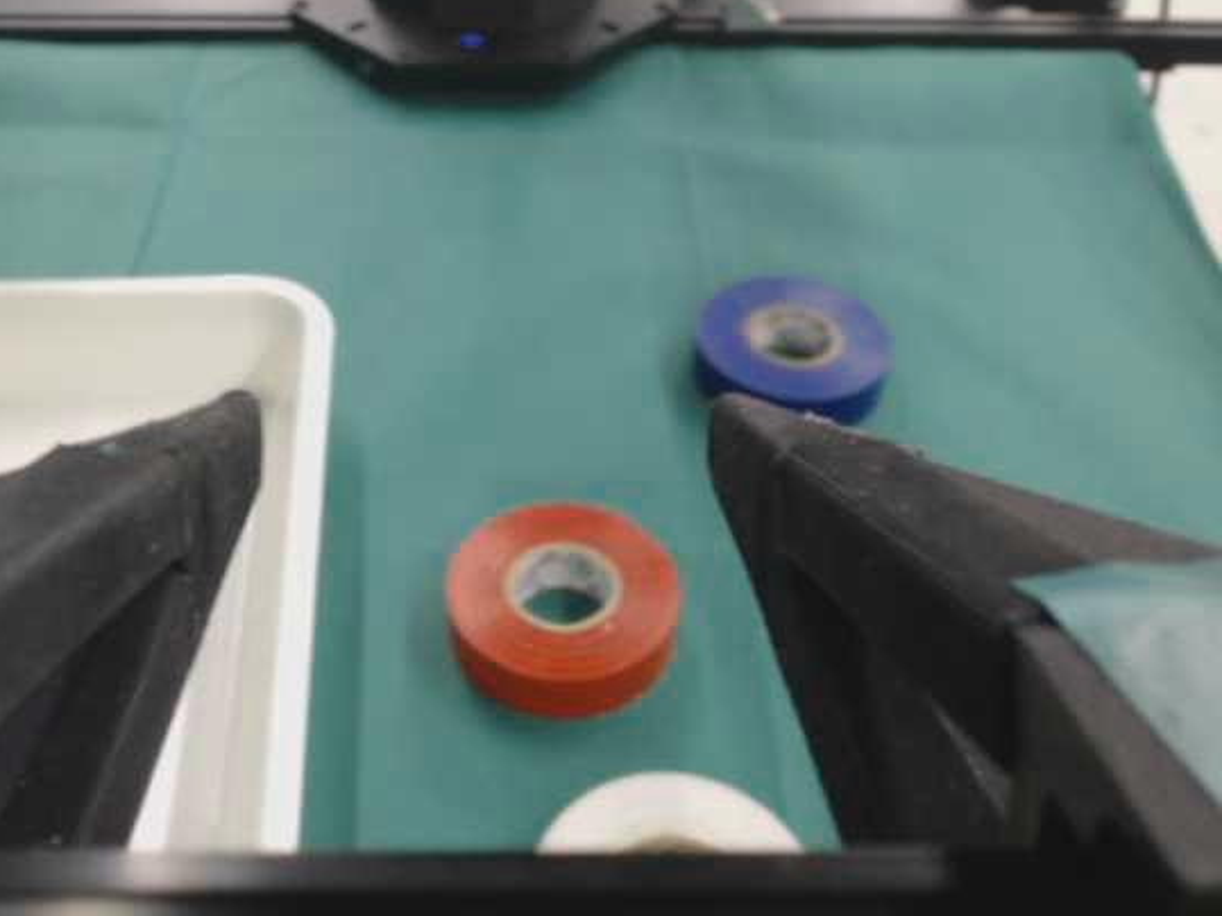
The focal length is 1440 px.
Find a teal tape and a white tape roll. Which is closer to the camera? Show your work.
Teal tape: pixel (1143, 620), depth ≈ 9.3 cm
White tape roll: pixel (645, 812), depth ≈ 39.4 cm
Compare the depths: 9.3 < 39.4
Closer to the camera: teal tape
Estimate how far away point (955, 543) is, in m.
0.11
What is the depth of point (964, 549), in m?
0.11
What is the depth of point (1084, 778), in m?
0.09
